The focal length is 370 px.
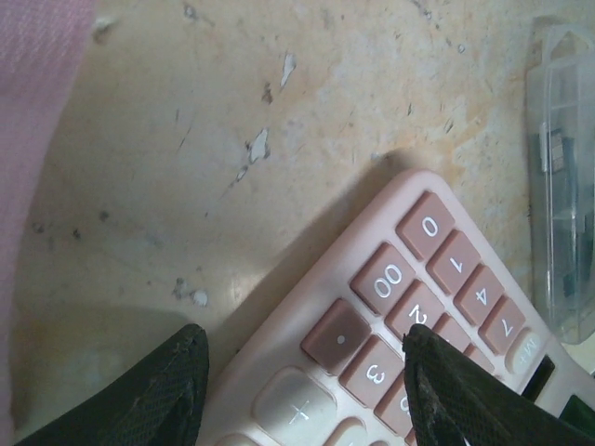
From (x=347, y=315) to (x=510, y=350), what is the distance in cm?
7.3

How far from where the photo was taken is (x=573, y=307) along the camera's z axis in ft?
0.575

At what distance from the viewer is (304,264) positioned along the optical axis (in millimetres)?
109

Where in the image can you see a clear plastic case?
(562, 186)

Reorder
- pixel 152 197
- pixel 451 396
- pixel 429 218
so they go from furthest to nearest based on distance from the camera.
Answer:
pixel 429 218
pixel 152 197
pixel 451 396

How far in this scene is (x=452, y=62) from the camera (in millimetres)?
125

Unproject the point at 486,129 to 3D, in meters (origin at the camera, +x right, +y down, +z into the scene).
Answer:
(0.073, -0.036, 0.138)

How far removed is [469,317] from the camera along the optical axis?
0.389 feet

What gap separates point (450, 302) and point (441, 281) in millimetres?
10

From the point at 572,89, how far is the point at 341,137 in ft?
0.412

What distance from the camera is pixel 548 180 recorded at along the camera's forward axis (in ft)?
0.507

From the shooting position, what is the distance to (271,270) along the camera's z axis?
103mm

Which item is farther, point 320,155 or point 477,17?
point 477,17

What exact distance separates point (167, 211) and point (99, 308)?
0.091 ft

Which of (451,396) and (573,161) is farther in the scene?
(573,161)

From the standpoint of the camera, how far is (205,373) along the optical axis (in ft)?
0.292

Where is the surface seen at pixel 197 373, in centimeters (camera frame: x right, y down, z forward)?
(-2.2, 3.4, 8.2)

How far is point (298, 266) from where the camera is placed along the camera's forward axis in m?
0.108
